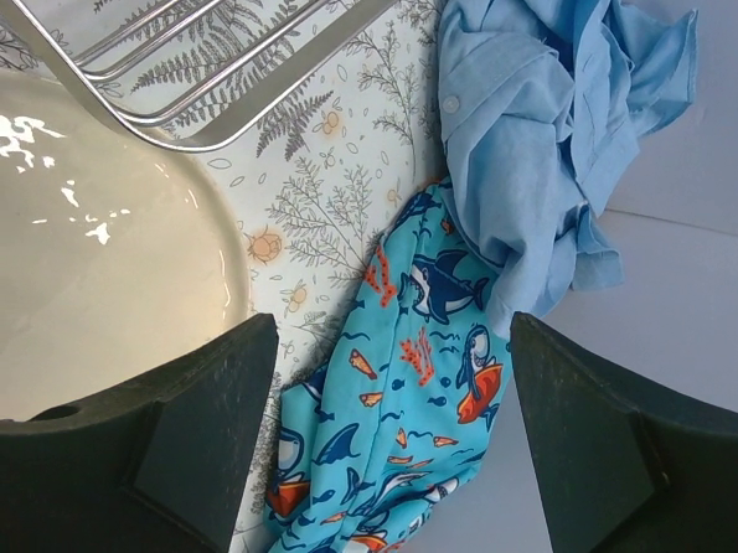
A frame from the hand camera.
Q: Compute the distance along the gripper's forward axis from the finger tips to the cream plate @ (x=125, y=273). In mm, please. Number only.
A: 51
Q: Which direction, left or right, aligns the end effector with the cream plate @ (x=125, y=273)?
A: left
